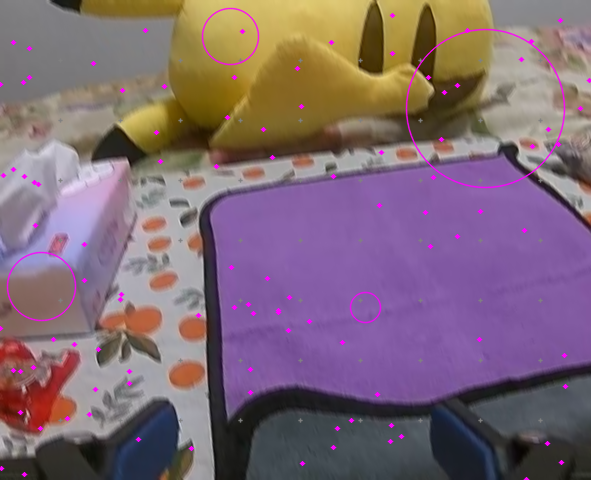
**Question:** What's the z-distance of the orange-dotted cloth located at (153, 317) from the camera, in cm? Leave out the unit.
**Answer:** 34.2

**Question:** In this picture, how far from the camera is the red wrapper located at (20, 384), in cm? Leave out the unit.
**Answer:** 27.7

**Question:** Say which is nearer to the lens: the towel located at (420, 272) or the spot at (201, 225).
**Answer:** towel located at (420, 272)

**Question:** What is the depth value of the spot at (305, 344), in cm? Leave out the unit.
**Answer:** 30.6

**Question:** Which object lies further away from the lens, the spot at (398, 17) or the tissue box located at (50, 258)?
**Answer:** spot at (398, 17)

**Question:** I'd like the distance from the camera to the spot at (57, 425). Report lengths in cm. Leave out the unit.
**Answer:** 26.9

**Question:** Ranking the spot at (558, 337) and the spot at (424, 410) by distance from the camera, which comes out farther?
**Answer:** spot at (558, 337)

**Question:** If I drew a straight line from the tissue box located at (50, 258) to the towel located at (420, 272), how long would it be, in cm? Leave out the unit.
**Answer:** 23.5

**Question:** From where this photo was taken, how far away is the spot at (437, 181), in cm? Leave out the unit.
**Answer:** 46.8

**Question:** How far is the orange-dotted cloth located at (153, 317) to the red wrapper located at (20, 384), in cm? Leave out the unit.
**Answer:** 9.7

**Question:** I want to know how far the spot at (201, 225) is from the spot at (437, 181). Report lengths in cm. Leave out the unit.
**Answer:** 20.4

